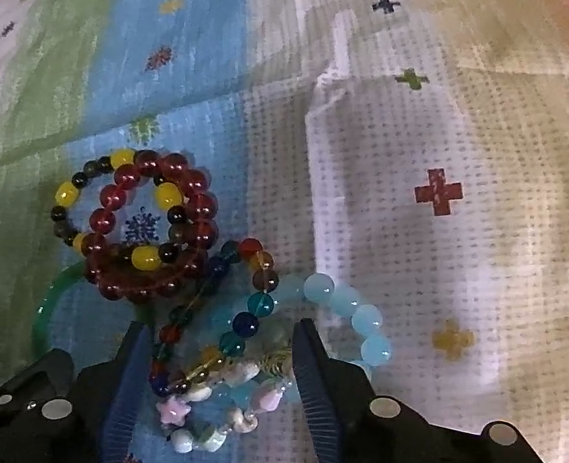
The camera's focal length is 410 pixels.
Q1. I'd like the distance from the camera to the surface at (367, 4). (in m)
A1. 0.204m from the camera.

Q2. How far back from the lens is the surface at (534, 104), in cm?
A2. It's 16.2cm away.

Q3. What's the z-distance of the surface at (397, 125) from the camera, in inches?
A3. Looks like 6.8in.

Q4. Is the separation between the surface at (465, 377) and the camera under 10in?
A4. yes

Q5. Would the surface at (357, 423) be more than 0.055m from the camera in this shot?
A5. yes

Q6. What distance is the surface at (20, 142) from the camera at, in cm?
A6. It's roughly 24.0cm from the lens.

